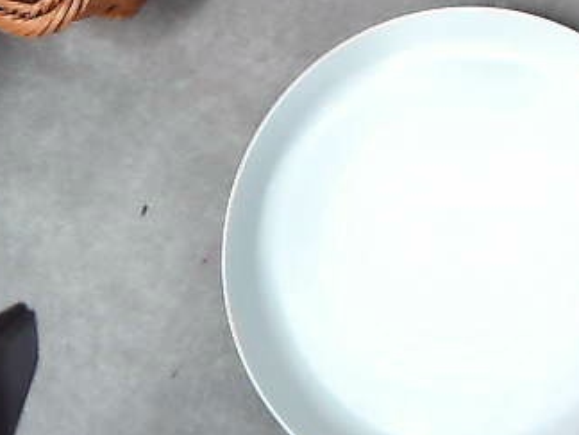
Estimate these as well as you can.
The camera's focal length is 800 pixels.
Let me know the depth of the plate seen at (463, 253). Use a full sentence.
In camera coordinates, the plate seen at (463, 253) has a depth of 0.311m.

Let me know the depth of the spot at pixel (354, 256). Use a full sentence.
In camera coordinates, the spot at pixel (354, 256) has a depth of 0.330m.

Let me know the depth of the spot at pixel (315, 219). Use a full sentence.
In camera coordinates, the spot at pixel (315, 219) has a depth of 0.340m.

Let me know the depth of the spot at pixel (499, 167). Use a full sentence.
In camera coordinates, the spot at pixel (499, 167) has a depth of 0.309m.

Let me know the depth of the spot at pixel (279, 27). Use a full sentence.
In camera coordinates, the spot at pixel (279, 27) has a depth of 0.371m.

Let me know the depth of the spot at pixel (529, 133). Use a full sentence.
In camera coordinates, the spot at pixel (529, 133) has a depth of 0.306m.

